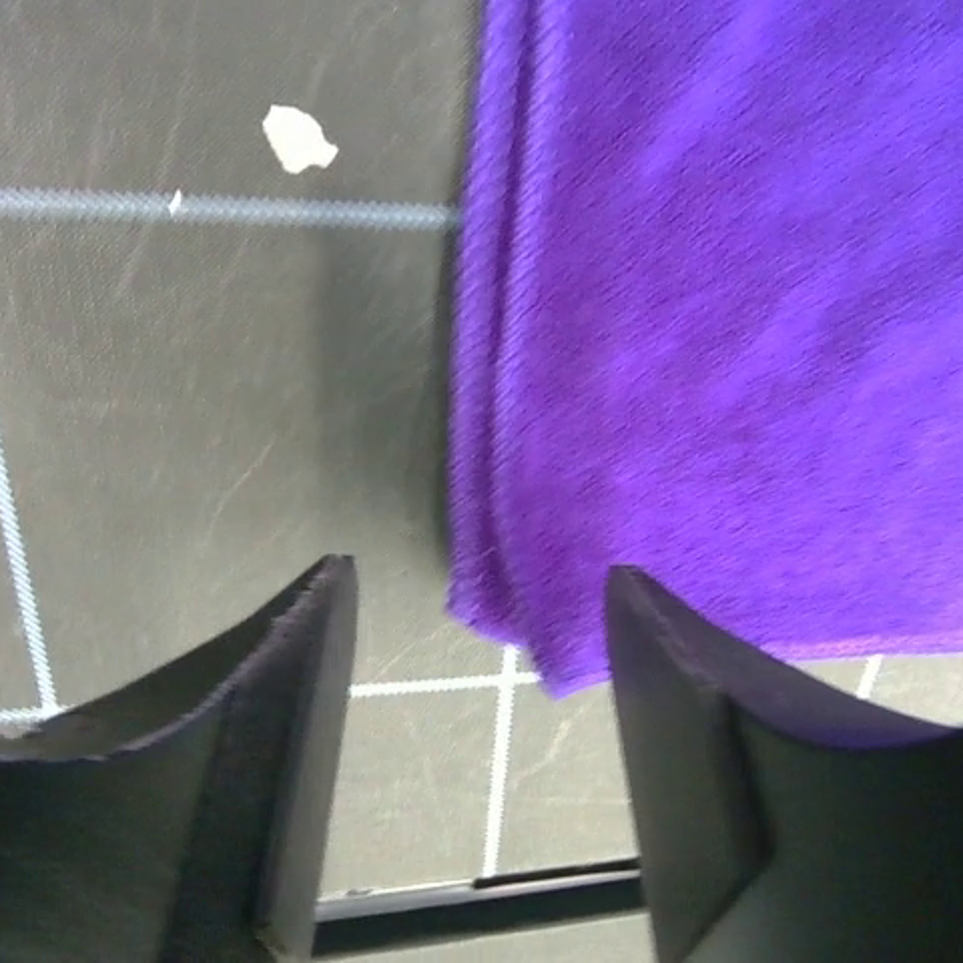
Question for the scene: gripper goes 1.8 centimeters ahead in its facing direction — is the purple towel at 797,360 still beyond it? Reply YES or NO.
YES
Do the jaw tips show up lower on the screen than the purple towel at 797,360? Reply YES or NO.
YES
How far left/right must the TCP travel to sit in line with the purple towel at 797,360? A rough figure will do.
Right: 7 centimeters
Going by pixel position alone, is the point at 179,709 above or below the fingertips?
Below
